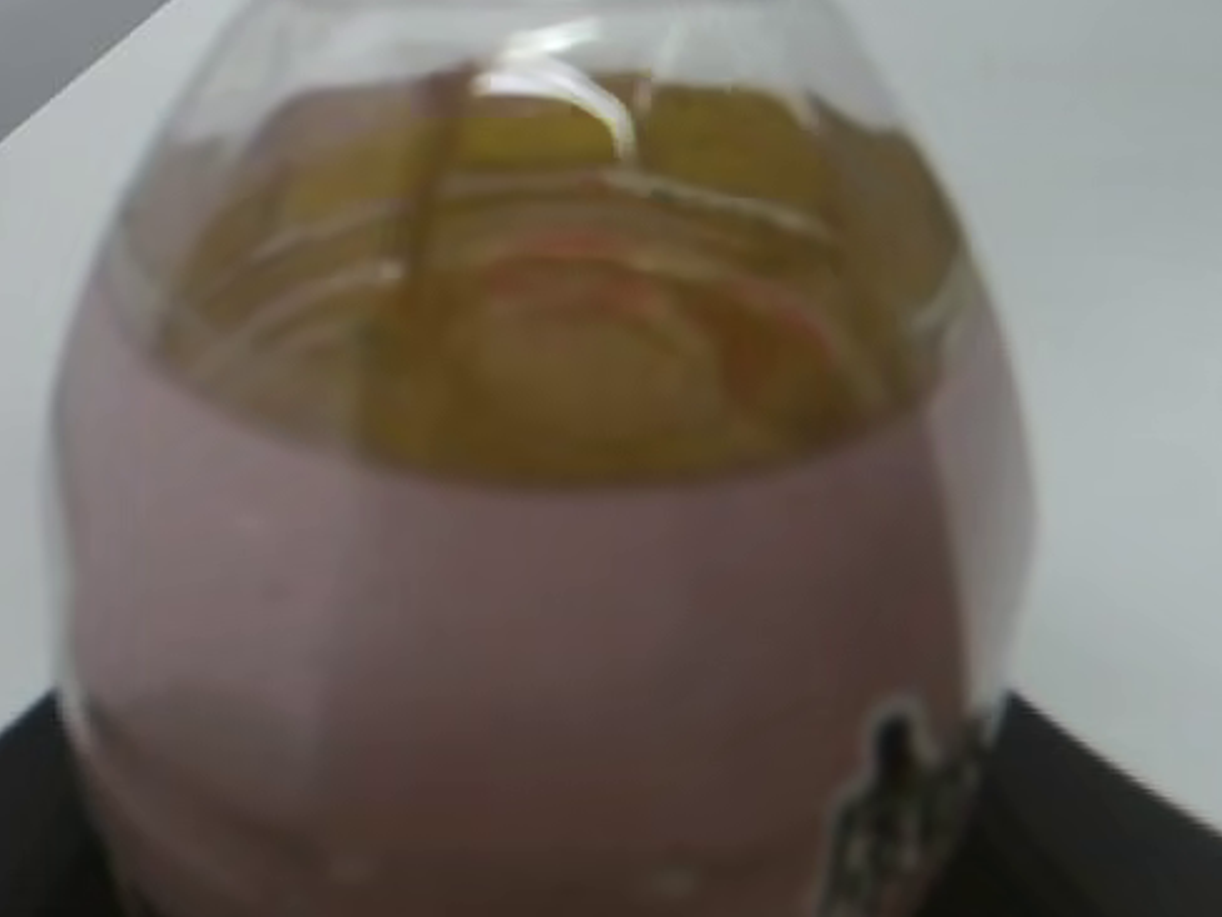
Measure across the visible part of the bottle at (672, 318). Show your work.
Real span ≈ 26.9 cm
Opposite edges: (78, 318), (995, 318)
Span in pixels = 995 − 78 = 917 px
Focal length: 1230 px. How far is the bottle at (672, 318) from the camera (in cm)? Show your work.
Distance = focal length × real span ÷ span in pixels = 1230 × 26.9 ÷ 917 = 36.1 cm
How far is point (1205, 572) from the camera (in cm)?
22.7
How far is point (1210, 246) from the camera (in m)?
0.285
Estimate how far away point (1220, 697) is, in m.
0.210
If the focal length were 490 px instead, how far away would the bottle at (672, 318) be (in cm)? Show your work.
Distance = focal length × real span ÷ span in pixels = 490 × 26.9 ÷ 917 = 14.4 cm
